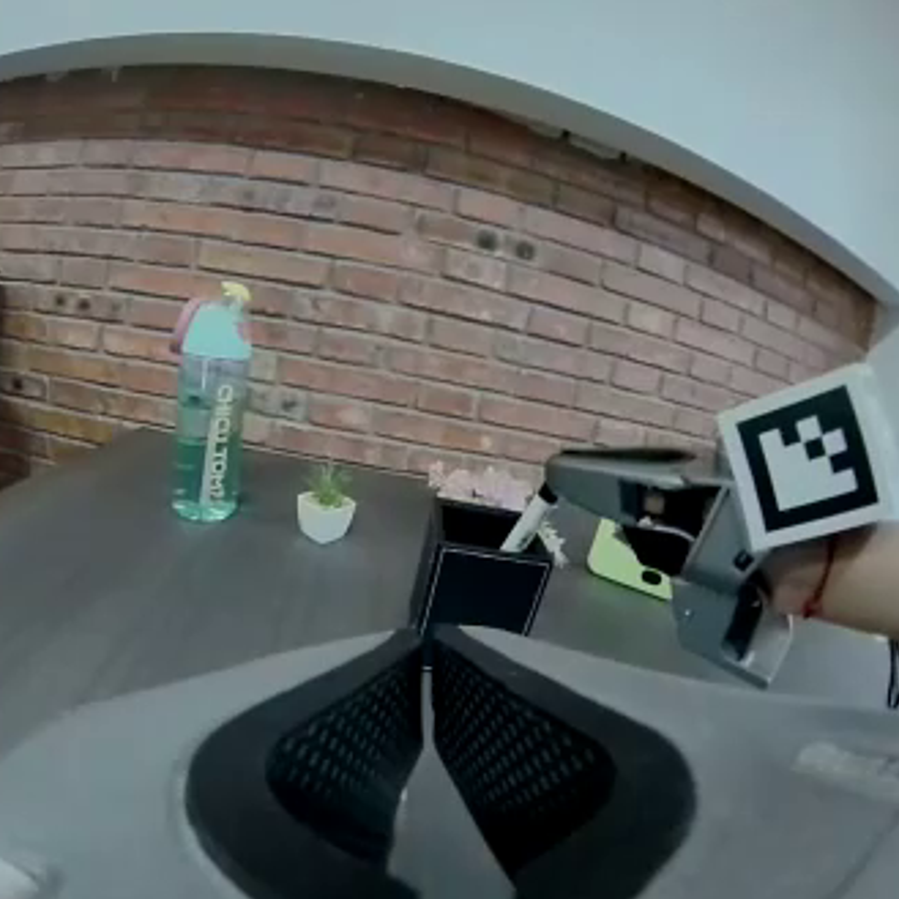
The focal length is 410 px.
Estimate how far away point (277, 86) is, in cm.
60.2
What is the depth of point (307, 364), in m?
0.72
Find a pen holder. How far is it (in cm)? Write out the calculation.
Location: (468, 586)
Edges: (420, 564), (544, 585)
Span in the image = √((544 - 420)² + (585 - 564)²) = 126 px
Physical span ≈ 9.6 cm
Distance from the camera = focal length × physical span / span in the image = 410 × 9.6 / 126 = 31.2 cm
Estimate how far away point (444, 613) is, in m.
0.30
